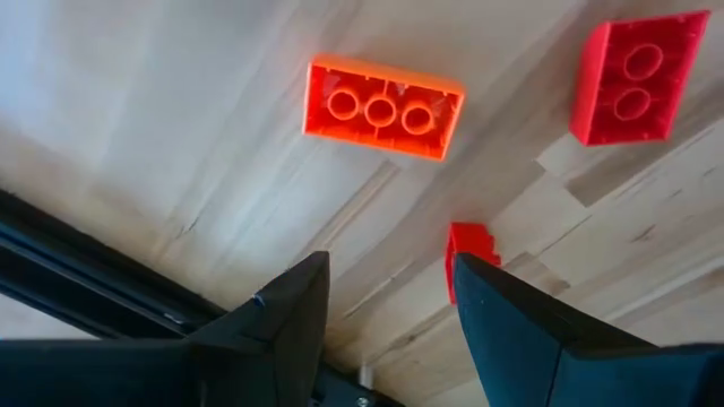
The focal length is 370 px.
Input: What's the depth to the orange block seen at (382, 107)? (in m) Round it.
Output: It's 0.16 m away.
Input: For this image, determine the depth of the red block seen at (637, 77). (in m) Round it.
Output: It's 0.14 m away.
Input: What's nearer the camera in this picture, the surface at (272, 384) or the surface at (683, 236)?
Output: The surface at (272, 384) is closer.
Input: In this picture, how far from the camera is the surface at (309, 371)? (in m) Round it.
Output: It's roughly 0.09 m from the lens.
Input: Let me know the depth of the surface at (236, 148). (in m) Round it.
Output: 0.20 m or so.
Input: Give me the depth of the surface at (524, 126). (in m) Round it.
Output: Roughly 0.18 m.
